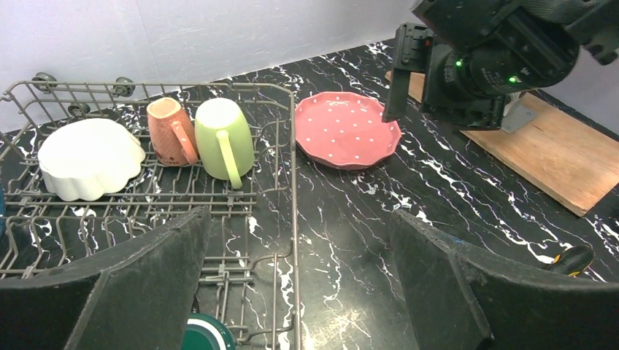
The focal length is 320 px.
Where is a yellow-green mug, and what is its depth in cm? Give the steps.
Pixel: (224, 141)
Endpoints: (214, 98), (234, 188)
Apparent size = sqrt((234 - 214)^2 + (188 - 98)^2) = 92 px
Physical size: about 12.6 cm
Depth = focal length * physical size / apparent size = 320 * 12.6 / 92 = 43.8 cm
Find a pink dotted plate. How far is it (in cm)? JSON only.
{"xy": [347, 138], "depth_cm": 55.7}
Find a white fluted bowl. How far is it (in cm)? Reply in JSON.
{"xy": [91, 152], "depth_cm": 44.0}
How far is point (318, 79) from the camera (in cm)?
68.7
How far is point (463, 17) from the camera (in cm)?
22.8
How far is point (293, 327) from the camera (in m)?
0.36
